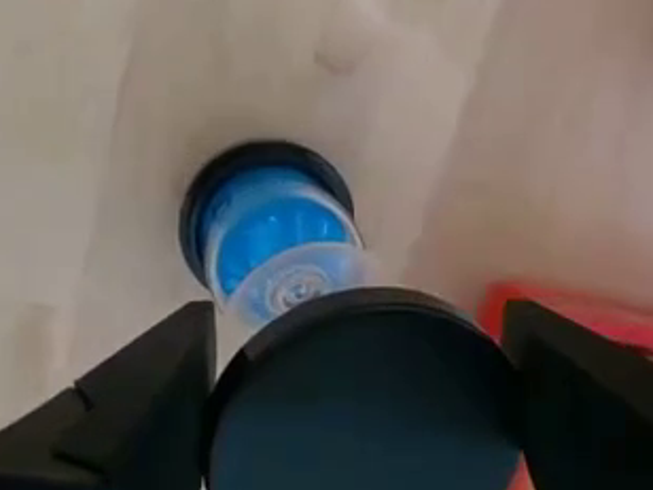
depth offset the spot at <316, 189> relative to the spot at <567, 336>: 9 cm
the spot at <596, 457> distance from lens: 8 cm
the spot at <372, 327> range from camera: 10 cm
dist the spot at <596, 457> to the spot at <372, 327>: 3 cm
